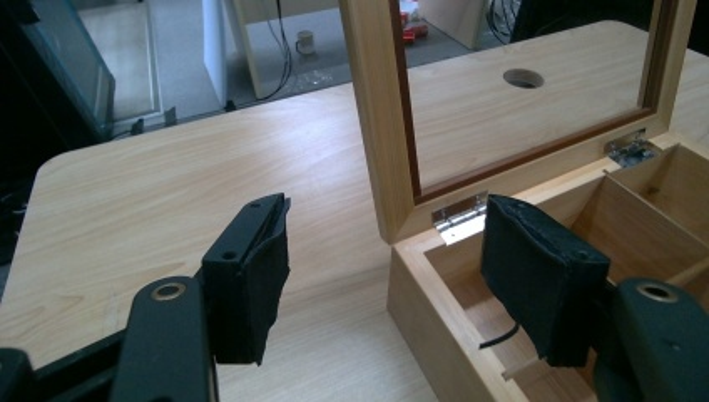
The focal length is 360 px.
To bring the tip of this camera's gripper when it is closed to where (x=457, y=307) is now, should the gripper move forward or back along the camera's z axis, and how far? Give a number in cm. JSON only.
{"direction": "forward", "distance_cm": 5.7}

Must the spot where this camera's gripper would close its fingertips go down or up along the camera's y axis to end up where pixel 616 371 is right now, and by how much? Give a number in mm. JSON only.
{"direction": "down", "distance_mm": 22}

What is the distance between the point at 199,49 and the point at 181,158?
6.458 feet

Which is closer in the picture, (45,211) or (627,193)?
(627,193)

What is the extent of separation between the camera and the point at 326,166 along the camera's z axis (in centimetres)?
35.2

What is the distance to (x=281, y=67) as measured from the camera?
5.860 feet

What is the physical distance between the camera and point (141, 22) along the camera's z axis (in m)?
2.302

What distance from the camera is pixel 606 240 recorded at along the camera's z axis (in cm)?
24.1

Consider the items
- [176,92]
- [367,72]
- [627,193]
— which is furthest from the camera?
[176,92]

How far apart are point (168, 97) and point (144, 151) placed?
5.025 ft

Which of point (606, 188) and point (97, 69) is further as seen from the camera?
point (97, 69)

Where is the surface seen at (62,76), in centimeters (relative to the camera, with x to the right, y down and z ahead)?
(-89.4, -38.2, 110.2)

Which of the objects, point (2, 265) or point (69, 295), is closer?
point (69, 295)

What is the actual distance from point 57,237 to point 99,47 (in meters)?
2.316

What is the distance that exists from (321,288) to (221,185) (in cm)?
14.8

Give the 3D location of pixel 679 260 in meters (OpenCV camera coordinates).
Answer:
(0.184, 0.033, 0.204)

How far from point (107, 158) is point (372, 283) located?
0.304 meters

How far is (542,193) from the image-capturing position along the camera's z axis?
0.220m

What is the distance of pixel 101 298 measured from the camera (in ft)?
0.855

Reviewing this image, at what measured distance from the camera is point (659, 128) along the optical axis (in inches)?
9.98

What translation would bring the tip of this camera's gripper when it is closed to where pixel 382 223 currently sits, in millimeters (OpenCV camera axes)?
(5, 5, 84)

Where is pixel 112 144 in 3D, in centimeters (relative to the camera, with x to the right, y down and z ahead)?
(-25.9, -6.0, 38.5)

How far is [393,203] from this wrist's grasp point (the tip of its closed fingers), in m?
0.078

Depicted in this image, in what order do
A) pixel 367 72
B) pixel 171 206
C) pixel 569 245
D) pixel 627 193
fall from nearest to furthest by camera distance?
pixel 569 245 < pixel 367 72 < pixel 627 193 < pixel 171 206

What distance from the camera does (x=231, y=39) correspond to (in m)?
1.815

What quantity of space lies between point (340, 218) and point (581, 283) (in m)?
0.244

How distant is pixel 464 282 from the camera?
0.246 meters
